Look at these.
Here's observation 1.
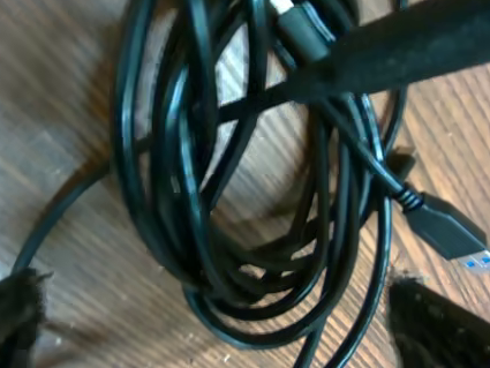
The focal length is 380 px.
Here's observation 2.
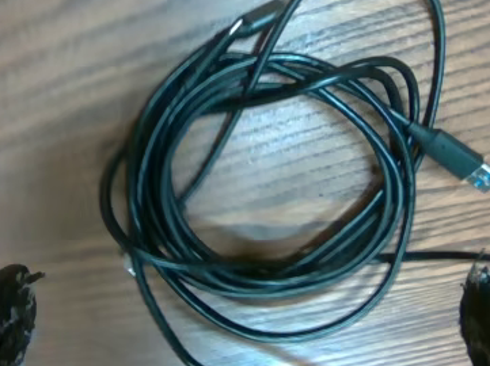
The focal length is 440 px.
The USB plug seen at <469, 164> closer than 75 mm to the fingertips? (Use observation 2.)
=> Nope
